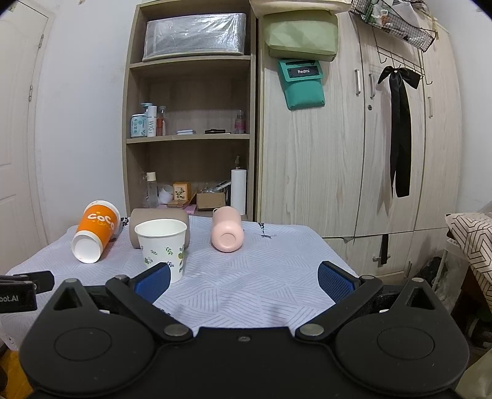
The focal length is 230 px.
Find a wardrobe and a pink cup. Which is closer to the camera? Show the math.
Wardrobe: at (323, 161), depth: about 73.1 cm
Pink cup: at (228, 234), depth: about 39.0 cm
Depths: 39.0 < 73.1
Answer: pink cup
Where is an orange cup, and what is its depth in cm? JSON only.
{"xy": [100, 222], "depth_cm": 36.0}
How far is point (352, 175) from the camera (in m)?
0.750
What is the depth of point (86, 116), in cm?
99.0
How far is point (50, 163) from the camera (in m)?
1.026
